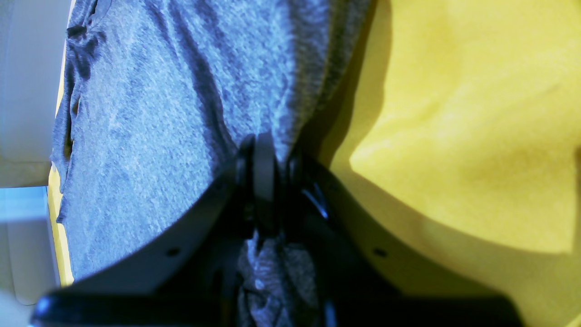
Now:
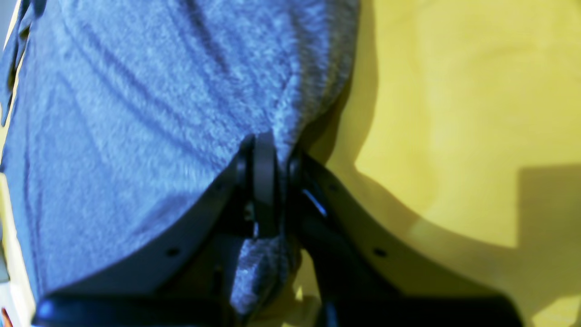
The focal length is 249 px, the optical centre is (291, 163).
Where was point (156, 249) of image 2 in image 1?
on the gripper
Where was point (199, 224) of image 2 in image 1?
on the gripper
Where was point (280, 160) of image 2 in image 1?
moved
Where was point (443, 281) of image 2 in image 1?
on the gripper
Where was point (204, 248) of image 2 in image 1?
on the gripper
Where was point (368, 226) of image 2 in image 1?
on the gripper
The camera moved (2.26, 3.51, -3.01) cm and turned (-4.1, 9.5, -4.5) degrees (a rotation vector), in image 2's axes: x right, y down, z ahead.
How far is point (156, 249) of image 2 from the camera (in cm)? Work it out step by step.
In image 1: it moves with the camera, so can't triangulate
Estimated depth ≈ 6.0 cm
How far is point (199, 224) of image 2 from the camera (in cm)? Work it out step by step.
In image 1: it moves with the camera, so can't triangulate
Estimated depth ≈ 6.9 cm
